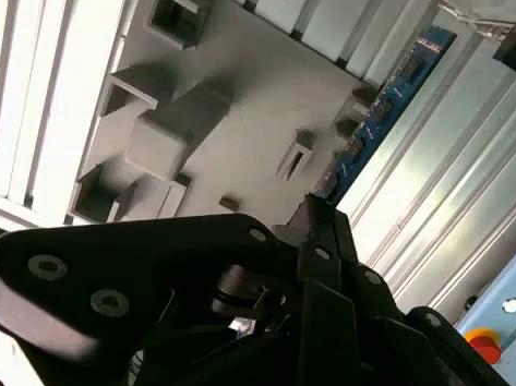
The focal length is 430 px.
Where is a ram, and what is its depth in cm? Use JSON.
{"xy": [392, 95], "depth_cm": 15.7}
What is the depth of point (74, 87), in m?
0.35
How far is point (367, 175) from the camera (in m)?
0.37
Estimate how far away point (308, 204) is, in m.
0.16
